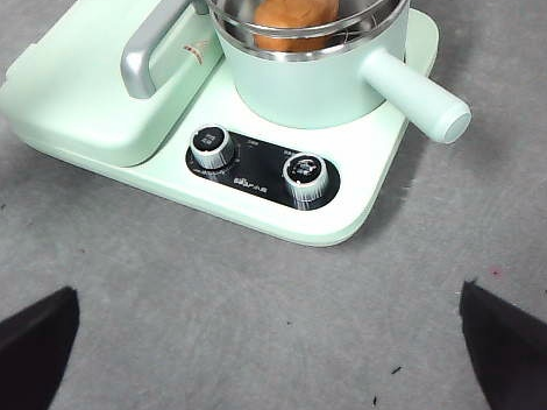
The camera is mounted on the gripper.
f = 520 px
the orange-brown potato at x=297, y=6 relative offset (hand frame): 2.1 cm right, 4.8 cm up, 31.6 cm forward
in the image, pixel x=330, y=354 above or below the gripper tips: below
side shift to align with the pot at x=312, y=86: 3.2 cm right
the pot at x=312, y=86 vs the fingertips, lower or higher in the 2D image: higher
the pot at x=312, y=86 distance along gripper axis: 28.6 cm
